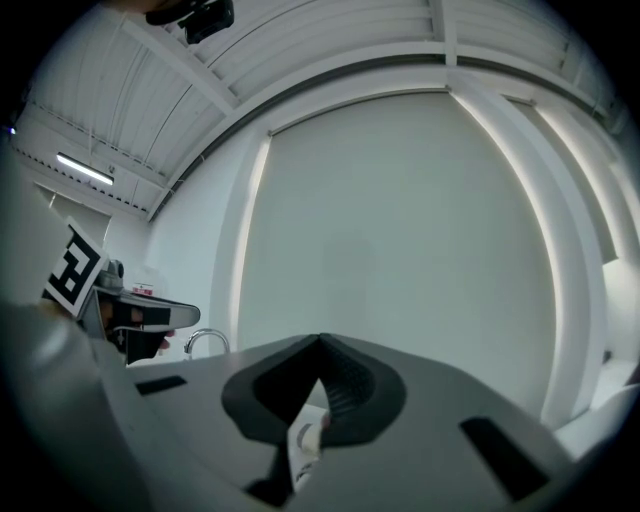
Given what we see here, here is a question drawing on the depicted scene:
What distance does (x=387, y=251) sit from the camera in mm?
515

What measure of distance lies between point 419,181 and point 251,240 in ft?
2.86

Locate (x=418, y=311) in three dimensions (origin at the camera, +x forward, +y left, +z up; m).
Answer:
(0.426, -0.318, -0.182)

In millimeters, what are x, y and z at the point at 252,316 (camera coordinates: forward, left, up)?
(661, 328, -292)

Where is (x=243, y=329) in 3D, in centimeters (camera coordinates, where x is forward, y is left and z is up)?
(66.3, 38.5, -36.9)

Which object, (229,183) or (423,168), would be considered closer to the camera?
(423,168)

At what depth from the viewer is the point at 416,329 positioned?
0.41m

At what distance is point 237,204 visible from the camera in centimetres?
79.5

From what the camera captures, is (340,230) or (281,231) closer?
(340,230)

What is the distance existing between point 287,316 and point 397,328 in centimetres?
42.0

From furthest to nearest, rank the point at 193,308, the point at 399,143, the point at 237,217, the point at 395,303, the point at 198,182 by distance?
1. the point at 198,182
2. the point at 237,217
3. the point at 399,143
4. the point at 395,303
5. the point at 193,308

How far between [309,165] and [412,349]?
0.97 m

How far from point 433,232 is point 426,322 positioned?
0.31 meters

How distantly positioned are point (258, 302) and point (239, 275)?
0.646 ft

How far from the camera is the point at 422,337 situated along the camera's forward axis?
0.40m

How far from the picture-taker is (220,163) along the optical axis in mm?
1006

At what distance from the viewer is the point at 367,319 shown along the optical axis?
0.48 metres

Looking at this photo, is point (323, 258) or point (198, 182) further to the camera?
point (198, 182)

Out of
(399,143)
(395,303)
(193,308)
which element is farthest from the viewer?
(399,143)

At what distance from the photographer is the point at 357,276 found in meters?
0.53

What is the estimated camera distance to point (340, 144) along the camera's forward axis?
2.449 ft

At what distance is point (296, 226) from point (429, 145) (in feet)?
2.55

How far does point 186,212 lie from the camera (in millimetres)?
1042
